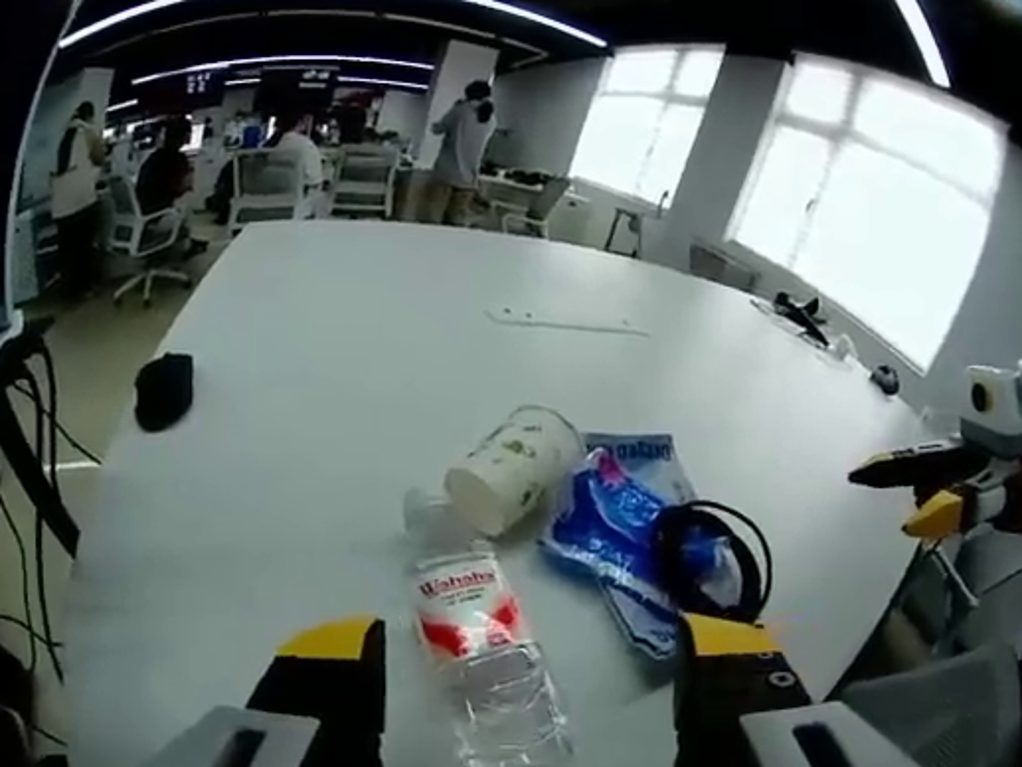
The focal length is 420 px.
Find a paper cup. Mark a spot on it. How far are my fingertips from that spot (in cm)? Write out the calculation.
Where the fingertips would meet: at (522, 600), depth ≈ 12.4 cm
Paper cup: at (528, 453), depth ≈ 26.7 cm
Forward = object depth − fingertip depth = 26.7 − 12.4 = 14.3 cm
Right of the fingertips ≈ 0.2 cm
Down from the fingertips ≈ -4.1 cm
Total distance = √(forward² + right² + down²) = √(14.3² + 0.2² + (-4.1)²) = 14.9 cm
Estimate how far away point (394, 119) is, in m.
4.61
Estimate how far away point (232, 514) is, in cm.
22.5
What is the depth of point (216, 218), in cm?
297.2
